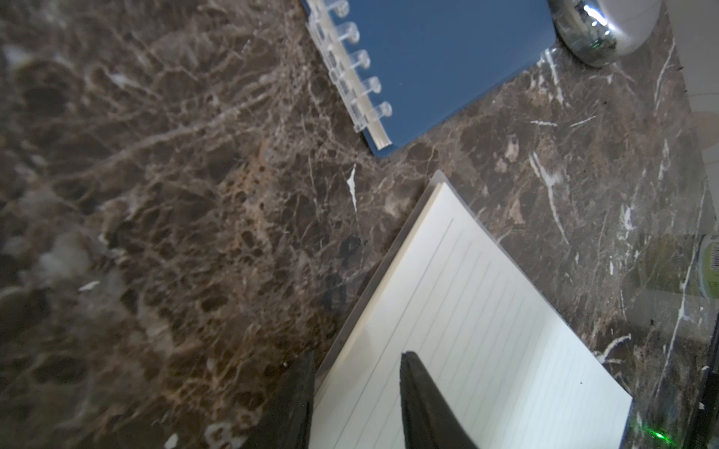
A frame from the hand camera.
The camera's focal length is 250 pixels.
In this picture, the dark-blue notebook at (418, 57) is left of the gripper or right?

Right.

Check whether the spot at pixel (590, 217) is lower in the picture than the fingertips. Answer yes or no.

No.

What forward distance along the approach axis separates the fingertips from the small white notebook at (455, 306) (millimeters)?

Roughly 35 mm.

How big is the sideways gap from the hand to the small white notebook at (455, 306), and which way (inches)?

Right 2.0 in.

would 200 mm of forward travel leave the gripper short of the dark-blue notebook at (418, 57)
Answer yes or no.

No.

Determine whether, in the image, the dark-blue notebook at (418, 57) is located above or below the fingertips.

Above.

